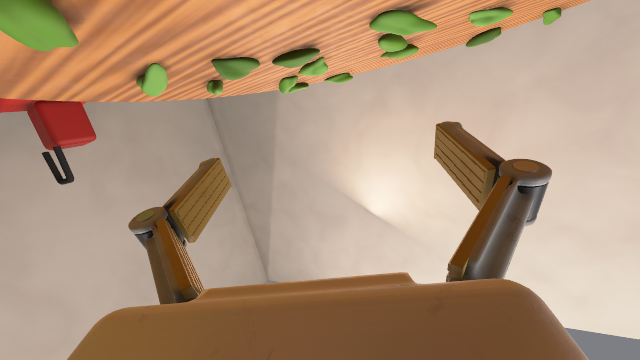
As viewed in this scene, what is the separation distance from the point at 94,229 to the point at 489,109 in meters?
2.740

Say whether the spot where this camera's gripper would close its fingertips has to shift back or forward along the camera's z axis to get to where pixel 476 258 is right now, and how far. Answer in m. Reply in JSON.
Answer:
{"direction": "back", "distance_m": 0.100}

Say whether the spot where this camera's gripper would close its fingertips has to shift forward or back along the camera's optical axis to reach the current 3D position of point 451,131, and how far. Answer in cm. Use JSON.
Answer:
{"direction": "back", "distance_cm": 3.0}

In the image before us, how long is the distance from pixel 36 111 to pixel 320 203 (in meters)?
1.888

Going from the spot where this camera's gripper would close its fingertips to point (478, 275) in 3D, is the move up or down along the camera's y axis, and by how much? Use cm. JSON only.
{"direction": "down", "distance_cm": 4.4}

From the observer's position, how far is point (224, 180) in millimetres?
175

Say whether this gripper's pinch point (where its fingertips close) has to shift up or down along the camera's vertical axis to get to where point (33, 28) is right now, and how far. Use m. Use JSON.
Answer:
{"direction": "up", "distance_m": 0.128}

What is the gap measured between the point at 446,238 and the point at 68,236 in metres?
2.626

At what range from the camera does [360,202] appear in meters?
2.136

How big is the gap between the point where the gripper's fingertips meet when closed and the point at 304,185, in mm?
2200

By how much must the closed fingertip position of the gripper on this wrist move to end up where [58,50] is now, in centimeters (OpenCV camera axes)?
(-37.1, -16.6, 17.8)

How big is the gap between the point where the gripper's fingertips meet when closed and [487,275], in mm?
117

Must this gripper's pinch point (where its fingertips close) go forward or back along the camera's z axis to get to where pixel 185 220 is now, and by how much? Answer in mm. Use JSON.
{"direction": "back", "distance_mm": 40}

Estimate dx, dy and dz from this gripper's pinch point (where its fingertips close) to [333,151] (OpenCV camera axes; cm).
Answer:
(11.1, -22.5, 193.1)

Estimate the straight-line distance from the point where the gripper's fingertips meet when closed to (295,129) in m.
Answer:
2.098

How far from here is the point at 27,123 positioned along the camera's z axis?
5.036ft

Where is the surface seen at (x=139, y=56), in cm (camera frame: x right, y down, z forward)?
(-31.5, -21.5, 43.5)

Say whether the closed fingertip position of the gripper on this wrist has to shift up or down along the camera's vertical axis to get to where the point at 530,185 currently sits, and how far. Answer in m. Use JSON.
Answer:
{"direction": "down", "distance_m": 0.018}

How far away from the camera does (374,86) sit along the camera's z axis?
178.0 centimetres

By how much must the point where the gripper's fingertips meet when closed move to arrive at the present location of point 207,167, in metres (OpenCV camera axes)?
(-0.077, 0.008, -0.010)
